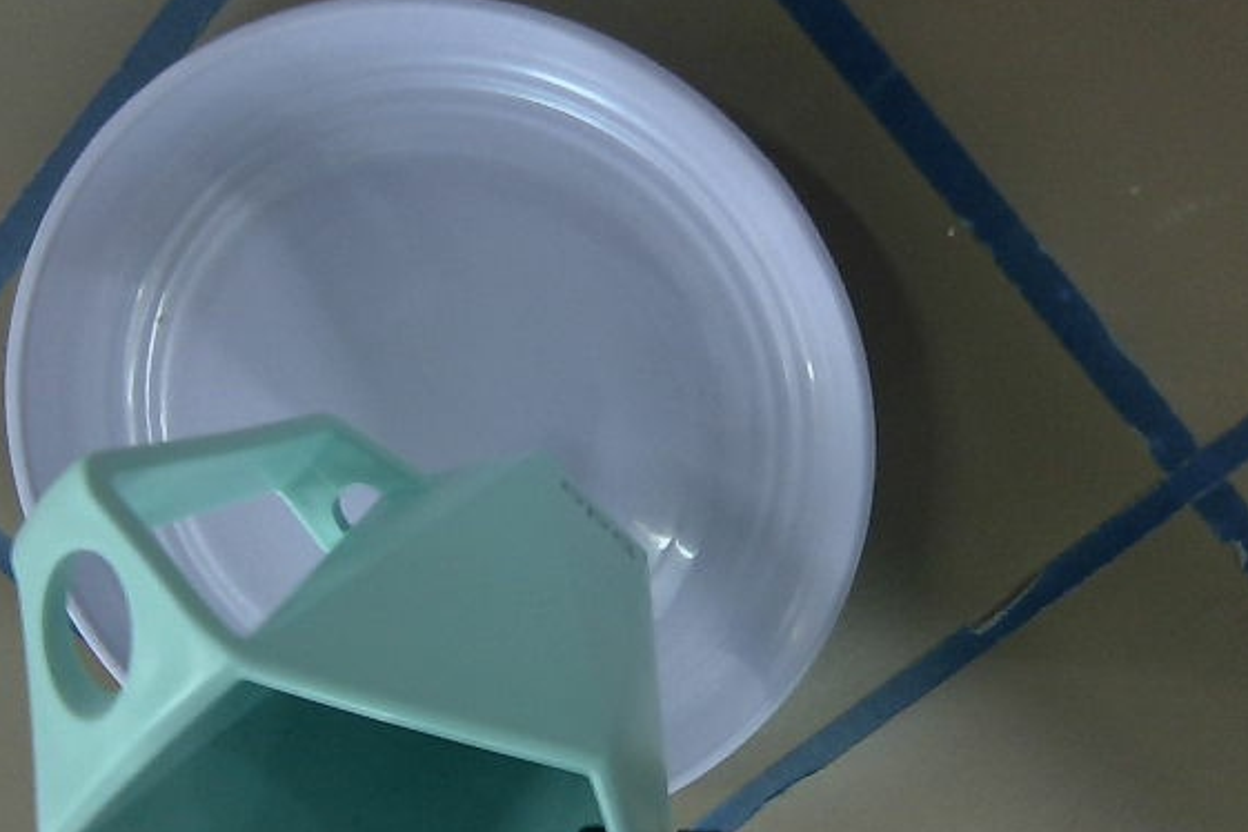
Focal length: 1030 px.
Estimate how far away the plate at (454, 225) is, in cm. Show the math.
Actual span: about 18.8 cm
Edge pixels: (73, 168), (866, 510)
Span in pixels = sqrt((866 - 73)^2 + (510 - 168)^2) = 864 px
Depth = focal length * actual span / span in pixels = 1030 * 18.8 / 864 = 22.4 cm
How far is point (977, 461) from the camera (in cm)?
25.3
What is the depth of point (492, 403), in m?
0.25
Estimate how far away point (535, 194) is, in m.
0.23
